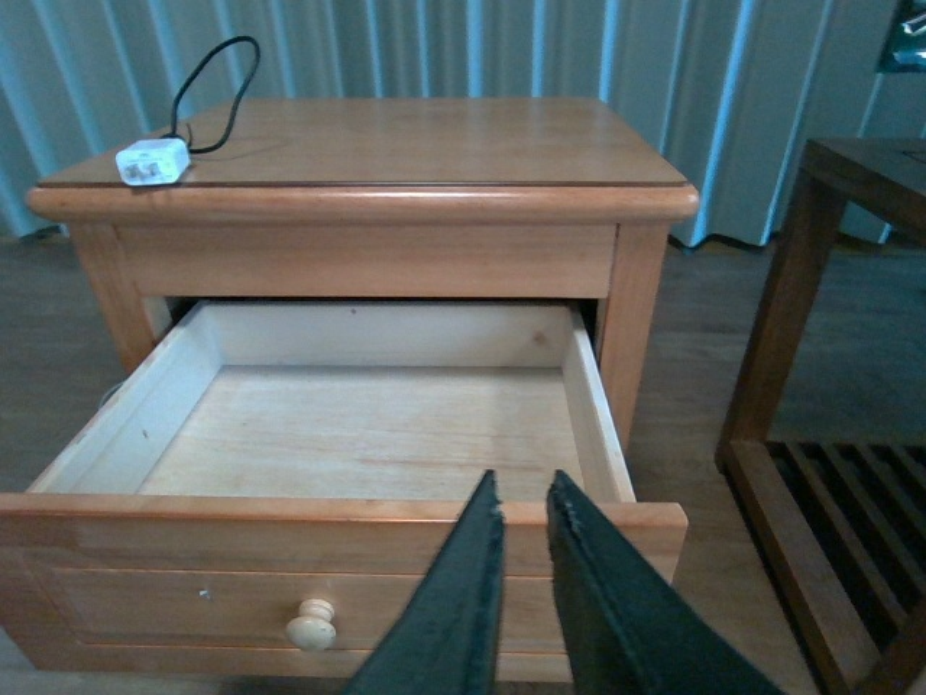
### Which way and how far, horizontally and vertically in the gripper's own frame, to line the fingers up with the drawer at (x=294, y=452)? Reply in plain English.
Shift 14.4 centimetres left and 22.6 centimetres down.

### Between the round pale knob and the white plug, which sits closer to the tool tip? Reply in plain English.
The round pale knob is nearest.

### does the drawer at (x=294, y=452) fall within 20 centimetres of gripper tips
No.

